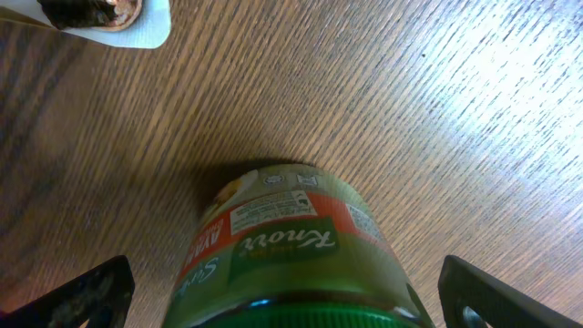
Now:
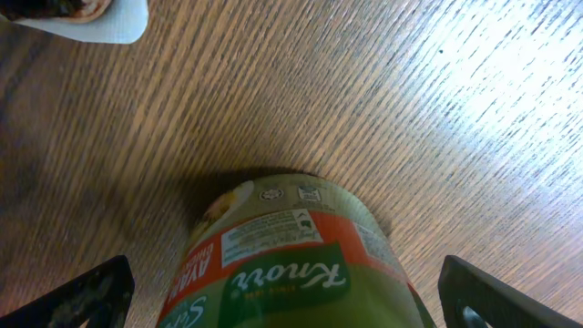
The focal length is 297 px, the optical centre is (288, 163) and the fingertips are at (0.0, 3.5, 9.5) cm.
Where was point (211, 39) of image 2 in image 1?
[222, 45]
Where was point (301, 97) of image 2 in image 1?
[300, 95]
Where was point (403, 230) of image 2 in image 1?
[394, 219]
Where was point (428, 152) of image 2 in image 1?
[415, 146]
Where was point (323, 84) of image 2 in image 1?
[320, 84]
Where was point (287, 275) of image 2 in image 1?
[286, 238]
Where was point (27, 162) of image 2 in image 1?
[59, 153]
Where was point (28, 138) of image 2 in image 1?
[61, 131]
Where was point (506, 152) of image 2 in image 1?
[486, 146]
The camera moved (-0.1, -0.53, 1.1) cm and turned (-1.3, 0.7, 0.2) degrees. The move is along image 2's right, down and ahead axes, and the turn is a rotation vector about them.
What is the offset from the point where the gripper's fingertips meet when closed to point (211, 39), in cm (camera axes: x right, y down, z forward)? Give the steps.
Match in image 1: (222, 45)
Lens distortion: small
With the camera's turn undone = (222, 45) rotated by (1.3, -0.7, -0.2) degrees = (217, 37)
Parallax in x = 217 − 211 = 6 px, too small to triangulate
Depth ≈ 7.7 cm
Right of the camera = (x − centre x) × depth ÷ focal length = (211 − 288) × 7.7 ÷ 297 = -2.0 cm
Down from the camera = (y − centre y) × depth ÷ focal length = (39 − 163) × 7.7 ÷ 297 = -3.2 cm
Offset = (right, down, depth) − fingertips = (-2.0, -3.2, 7.7) − (0.0, 3.5, 9.5) = (-2.0, -6.7, -1.8) cm
Would closing now pinch that exact spot? no
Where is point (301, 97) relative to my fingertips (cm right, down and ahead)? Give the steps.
Match in image 1: (300, 95)
Lens distortion: small
With the camera's turn undone = (300, 95) rotated by (1.3, -0.7, -0.2) degrees = (296, 88)
Parallax in y = 88 − 97 = -9 px, too small to triangulate
Depth ≈ 8.6 cm
Right of the camera = (x − centre x) × depth ÷ focal length = (301 − 288) × 8.6 ÷ 297 = 0.4 cm
Down from the camera = (y − centre y) × depth ÷ focal length = (97 − 163) × 8.6 ÷ 297 = -1.9 cm
Offset = (right, down, depth) − fingertips = (0.4, -1.9, 8.6) − (0.0, 3.5, 9.5) = (0.4, -5.4, -0.9) cm
Would closing now pinch that exact spot? no
